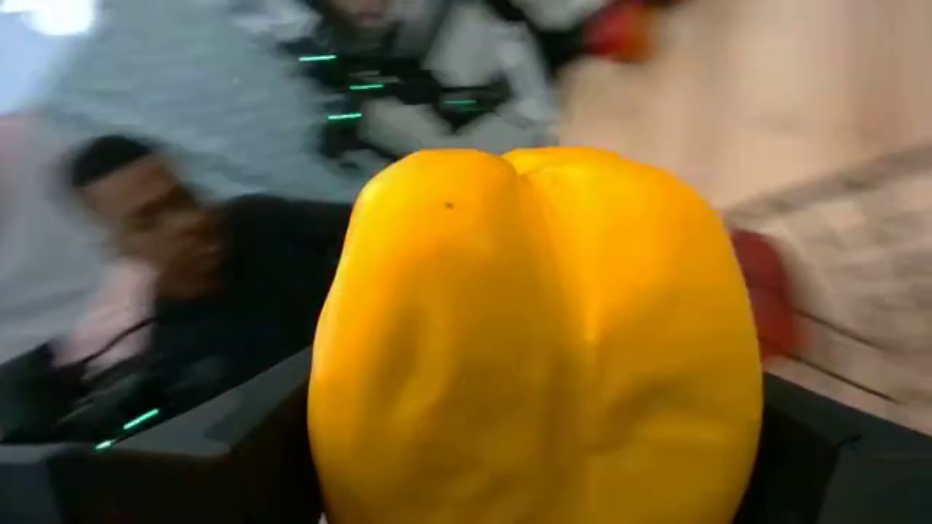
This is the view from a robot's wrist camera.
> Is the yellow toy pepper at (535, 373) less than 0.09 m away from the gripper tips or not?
yes
